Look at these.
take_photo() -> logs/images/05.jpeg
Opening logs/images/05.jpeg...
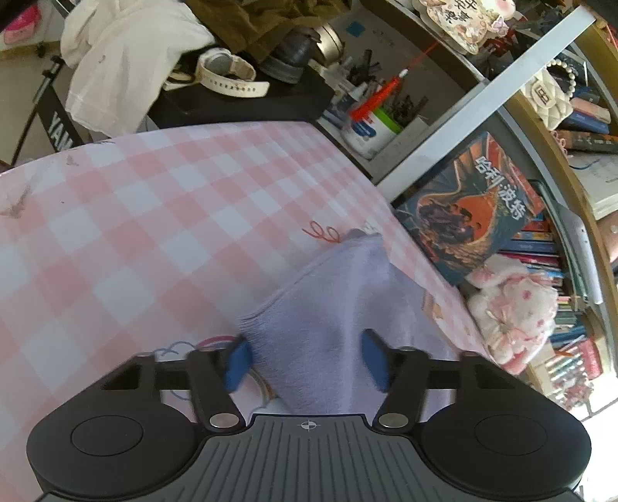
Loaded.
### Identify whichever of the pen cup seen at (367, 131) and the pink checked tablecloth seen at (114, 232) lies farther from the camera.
the pen cup

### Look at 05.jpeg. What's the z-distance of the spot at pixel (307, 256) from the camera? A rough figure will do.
252 mm

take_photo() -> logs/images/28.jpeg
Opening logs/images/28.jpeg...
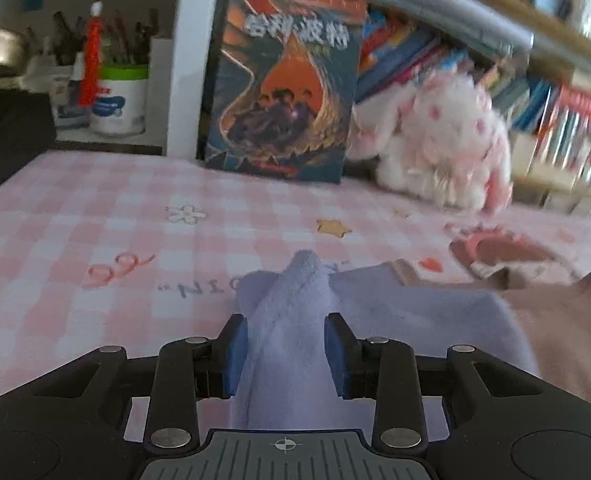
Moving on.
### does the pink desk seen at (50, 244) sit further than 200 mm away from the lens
yes

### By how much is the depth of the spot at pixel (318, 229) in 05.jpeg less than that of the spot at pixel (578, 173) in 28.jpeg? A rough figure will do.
362 mm

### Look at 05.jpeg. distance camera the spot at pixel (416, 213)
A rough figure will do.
458 mm

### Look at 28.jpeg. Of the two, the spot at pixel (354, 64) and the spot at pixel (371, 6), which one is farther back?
the spot at pixel (371, 6)

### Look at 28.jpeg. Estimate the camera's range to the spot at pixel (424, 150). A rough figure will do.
468 mm

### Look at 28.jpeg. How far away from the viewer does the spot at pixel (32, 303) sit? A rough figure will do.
207 mm

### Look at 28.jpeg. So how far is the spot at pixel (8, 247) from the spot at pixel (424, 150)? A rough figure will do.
462 mm

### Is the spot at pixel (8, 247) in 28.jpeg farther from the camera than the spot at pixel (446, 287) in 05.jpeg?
no

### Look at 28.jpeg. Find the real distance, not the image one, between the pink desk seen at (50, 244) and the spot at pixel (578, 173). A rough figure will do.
877 mm

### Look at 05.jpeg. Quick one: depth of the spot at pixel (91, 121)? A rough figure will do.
238 mm

